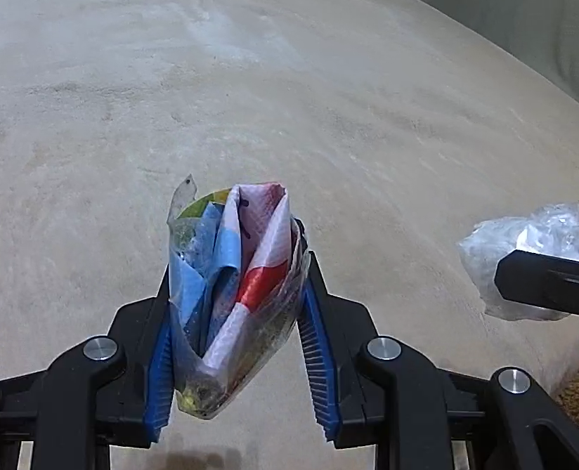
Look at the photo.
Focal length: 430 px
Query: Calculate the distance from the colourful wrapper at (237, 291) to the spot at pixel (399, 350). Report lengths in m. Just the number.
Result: 0.035
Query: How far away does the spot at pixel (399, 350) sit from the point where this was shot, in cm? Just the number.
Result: 8.4
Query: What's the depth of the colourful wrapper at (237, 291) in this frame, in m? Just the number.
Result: 0.085
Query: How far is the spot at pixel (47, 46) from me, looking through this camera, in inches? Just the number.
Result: 14.2
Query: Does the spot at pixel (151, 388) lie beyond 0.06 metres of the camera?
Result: Yes.
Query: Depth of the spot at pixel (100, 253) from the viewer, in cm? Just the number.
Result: 24.1
